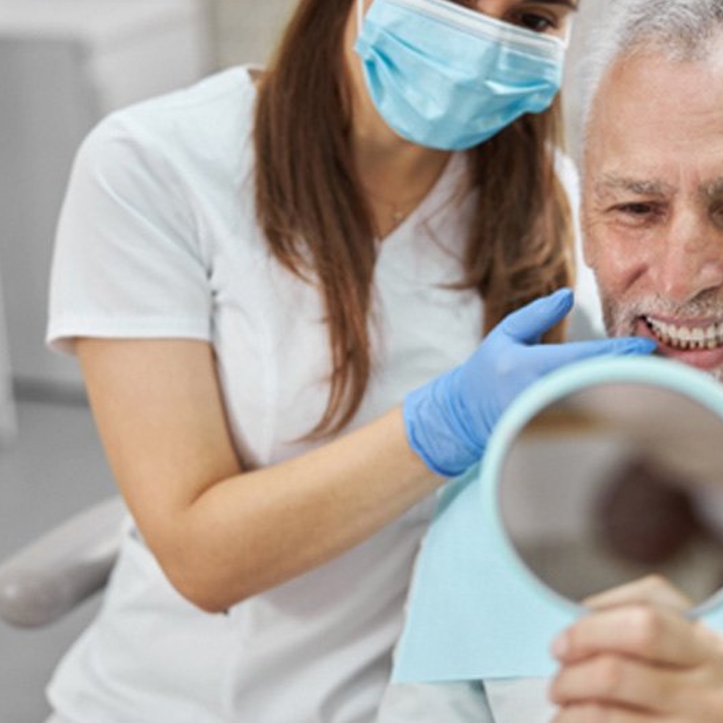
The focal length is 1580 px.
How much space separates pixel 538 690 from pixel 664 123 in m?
0.48

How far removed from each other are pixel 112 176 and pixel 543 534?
901mm

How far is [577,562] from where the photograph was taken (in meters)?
0.81

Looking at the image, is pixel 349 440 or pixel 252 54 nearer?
pixel 349 440

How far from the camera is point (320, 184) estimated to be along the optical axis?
162 cm

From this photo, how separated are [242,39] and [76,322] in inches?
111

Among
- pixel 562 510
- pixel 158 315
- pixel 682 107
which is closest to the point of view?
pixel 562 510

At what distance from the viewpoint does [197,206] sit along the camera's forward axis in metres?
1.61

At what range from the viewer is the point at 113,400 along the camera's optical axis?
5.10 feet

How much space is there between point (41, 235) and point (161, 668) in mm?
2451

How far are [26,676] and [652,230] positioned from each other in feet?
6.39

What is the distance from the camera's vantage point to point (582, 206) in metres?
1.40

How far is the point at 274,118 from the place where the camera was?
165 centimetres

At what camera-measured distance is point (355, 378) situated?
1.59m

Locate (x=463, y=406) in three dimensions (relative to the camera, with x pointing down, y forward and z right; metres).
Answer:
(0.04, 1.32, 0.09)

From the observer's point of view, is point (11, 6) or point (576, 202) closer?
point (576, 202)

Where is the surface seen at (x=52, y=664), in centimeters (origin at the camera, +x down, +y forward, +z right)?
(57, 295, -58)

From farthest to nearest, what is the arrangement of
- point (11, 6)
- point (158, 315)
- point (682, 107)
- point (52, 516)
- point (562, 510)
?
1. point (11, 6)
2. point (52, 516)
3. point (158, 315)
4. point (682, 107)
5. point (562, 510)

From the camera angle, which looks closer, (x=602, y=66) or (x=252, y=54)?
(x=602, y=66)

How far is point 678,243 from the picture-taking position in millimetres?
1252

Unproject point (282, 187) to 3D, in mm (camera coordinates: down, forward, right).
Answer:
(-179, 1630, -81)

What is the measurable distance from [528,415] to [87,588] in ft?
3.70

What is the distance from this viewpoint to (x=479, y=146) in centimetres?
174
